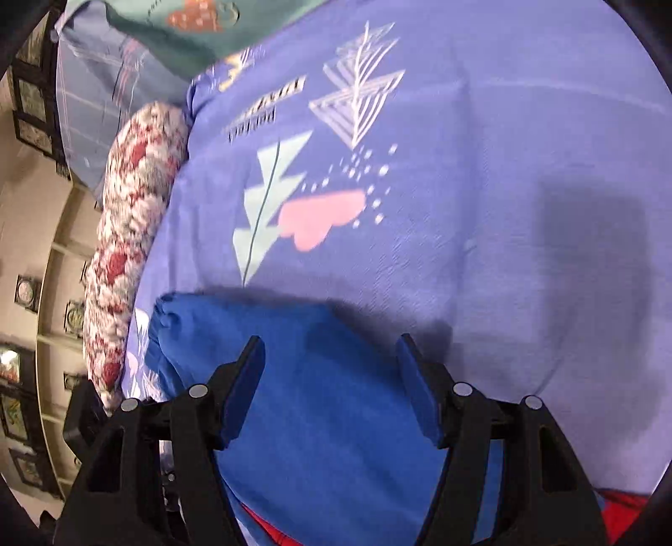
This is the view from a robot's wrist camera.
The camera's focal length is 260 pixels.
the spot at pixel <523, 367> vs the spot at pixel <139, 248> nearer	The spot at pixel <523, 367>.
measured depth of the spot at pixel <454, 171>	14.1 cm.
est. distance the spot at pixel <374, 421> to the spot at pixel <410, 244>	10.4 cm.
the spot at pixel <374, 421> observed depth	11.8 cm.
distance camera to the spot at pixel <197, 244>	34.3 cm.
